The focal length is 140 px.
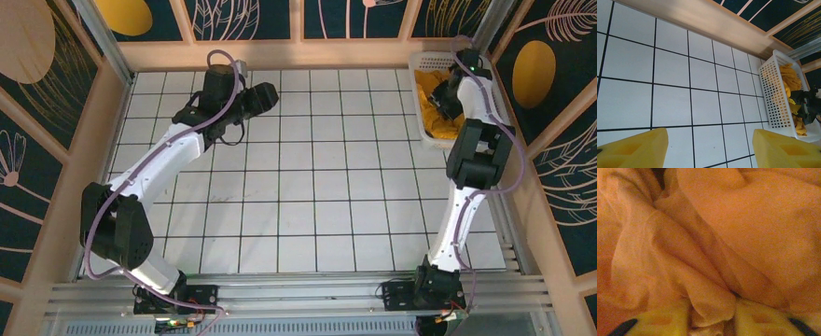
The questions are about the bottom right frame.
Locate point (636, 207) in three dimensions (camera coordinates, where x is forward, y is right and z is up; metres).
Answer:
(0.092, -0.049, 0.031)

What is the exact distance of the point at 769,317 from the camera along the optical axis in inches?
2.54

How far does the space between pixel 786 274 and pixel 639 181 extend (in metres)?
0.113

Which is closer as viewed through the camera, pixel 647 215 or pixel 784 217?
pixel 784 217

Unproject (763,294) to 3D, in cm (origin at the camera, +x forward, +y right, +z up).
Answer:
(7.5, 3.0, -2.3)

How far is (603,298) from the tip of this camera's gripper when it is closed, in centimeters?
7.9

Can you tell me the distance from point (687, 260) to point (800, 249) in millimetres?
57

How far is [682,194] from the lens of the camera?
8.7 cm

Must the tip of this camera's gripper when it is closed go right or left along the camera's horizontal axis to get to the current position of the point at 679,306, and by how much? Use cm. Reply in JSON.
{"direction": "left", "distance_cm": 1.8}

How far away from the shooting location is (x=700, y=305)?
0.225ft

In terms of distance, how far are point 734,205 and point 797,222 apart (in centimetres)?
3.1

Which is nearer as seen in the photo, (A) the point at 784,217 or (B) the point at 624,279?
(A) the point at 784,217

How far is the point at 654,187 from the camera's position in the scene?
0.340ft

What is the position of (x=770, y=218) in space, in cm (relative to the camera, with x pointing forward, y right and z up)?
(6.8, 3.0, 1.7)

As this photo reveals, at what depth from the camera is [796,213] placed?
6.5 cm

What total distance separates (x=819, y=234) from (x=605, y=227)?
14.7cm

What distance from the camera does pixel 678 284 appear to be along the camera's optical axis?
0.077m

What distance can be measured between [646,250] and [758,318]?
2.90 inches

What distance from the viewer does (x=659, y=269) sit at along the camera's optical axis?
8.3 cm

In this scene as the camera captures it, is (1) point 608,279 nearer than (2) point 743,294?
No

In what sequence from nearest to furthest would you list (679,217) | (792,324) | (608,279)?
(792,324), (679,217), (608,279)

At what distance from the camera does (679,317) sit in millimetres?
65

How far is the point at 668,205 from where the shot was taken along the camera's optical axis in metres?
0.090

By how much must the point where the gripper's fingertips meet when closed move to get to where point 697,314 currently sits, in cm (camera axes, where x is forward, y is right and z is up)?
(-2.0, -0.8, 0.2)

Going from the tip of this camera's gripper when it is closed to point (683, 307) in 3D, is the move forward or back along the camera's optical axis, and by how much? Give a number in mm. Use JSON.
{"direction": "back", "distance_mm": 18}

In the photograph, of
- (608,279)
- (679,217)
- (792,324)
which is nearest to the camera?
(792,324)

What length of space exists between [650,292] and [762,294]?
7.1 centimetres
